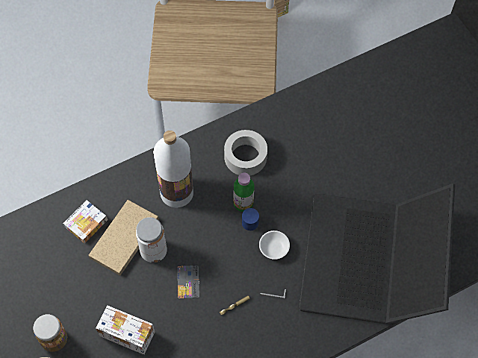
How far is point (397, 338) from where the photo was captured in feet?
10.354

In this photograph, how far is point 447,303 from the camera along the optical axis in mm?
2069

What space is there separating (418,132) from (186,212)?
678 mm

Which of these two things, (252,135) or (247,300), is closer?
(247,300)

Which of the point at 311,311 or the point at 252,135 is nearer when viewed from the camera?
the point at 311,311

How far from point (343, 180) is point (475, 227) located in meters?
0.365

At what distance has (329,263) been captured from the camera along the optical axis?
89.99 inches

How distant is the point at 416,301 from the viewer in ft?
7.069

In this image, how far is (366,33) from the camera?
372.9 centimetres

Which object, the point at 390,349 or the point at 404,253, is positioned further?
the point at 390,349

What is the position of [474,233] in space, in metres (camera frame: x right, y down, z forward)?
(0.614, 0.141, 2.339)

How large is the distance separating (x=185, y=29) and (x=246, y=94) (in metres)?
0.342

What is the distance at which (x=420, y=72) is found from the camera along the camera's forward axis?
8.388ft

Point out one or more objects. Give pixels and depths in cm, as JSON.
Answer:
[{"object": "card", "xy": [188, 282], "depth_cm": 227.2}, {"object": "bowl", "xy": [274, 245], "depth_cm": 231.6}]

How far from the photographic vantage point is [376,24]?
3749mm

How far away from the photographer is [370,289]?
2.255m

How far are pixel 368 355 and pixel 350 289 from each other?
37.47 inches

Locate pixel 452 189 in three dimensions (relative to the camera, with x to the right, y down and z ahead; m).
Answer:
(0.524, 0.025, 2.199)
